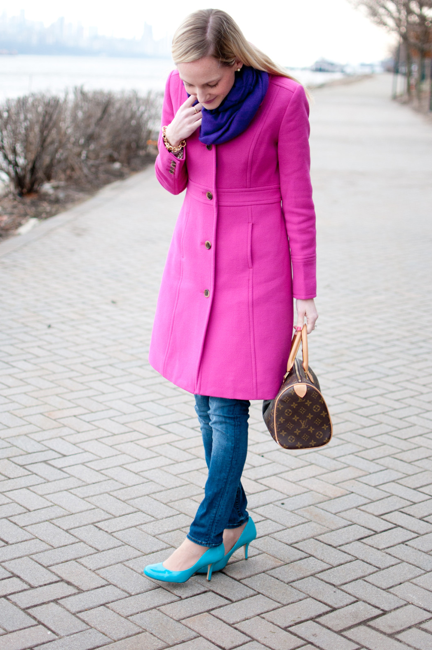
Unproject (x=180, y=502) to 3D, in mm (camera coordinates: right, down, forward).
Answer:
(-149, 741, 3304)

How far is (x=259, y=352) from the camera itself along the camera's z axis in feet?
8.35

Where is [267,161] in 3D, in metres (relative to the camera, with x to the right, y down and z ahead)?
(0.16, -0.51, 2.45)

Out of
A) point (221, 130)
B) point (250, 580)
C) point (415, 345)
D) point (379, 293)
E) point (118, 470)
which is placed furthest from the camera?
point (379, 293)

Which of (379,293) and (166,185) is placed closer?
(166,185)

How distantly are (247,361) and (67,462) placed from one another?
1448 mm

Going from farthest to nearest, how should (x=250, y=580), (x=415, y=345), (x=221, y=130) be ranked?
(x=415, y=345) > (x=250, y=580) > (x=221, y=130)

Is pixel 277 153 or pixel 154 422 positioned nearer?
pixel 277 153

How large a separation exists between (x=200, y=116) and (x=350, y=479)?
6.24 feet

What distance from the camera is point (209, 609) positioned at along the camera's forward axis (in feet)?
8.55

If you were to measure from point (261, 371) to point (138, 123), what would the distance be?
483 inches

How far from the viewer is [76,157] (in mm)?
11831

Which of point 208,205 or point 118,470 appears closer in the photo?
point 208,205

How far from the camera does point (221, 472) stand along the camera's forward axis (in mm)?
2610

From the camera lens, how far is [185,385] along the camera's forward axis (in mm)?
2595

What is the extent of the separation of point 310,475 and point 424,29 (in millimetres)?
35789

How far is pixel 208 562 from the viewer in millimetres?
2733

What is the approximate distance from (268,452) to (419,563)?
1.12 metres

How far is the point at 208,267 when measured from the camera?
2543 mm

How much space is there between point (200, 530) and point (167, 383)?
2075 mm

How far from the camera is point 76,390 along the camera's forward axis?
4535mm

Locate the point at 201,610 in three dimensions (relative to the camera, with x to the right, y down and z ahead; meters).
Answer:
(-0.05, 0.93, 2.59)

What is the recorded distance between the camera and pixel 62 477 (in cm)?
349
